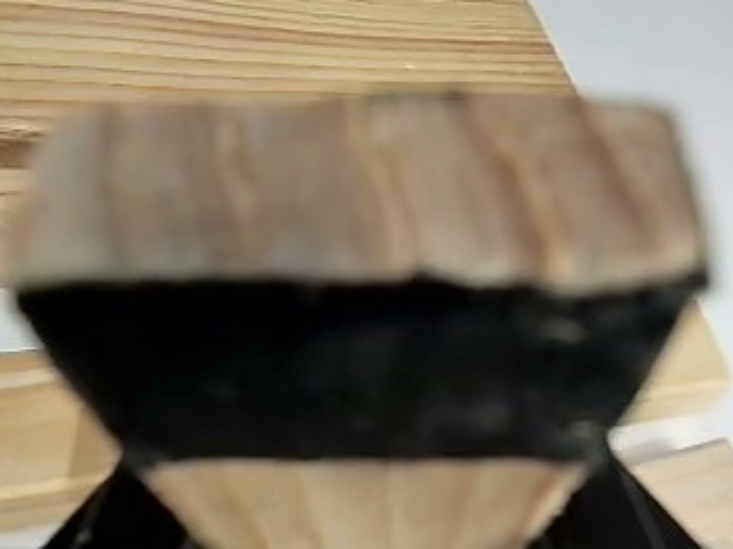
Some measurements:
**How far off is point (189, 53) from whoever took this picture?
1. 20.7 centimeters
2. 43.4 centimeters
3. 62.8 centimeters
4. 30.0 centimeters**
1. 20.7 centimeters

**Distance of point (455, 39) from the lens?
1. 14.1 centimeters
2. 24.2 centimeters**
2. 24.2 centimeters

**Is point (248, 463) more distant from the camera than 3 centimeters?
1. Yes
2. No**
1. Yes

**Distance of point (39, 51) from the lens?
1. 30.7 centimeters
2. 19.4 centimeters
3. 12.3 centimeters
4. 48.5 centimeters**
2. 19.4 centimeters

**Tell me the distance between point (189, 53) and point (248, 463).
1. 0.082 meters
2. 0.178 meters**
2. 0.178 meters

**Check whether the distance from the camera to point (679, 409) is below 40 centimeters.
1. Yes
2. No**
1. Yes

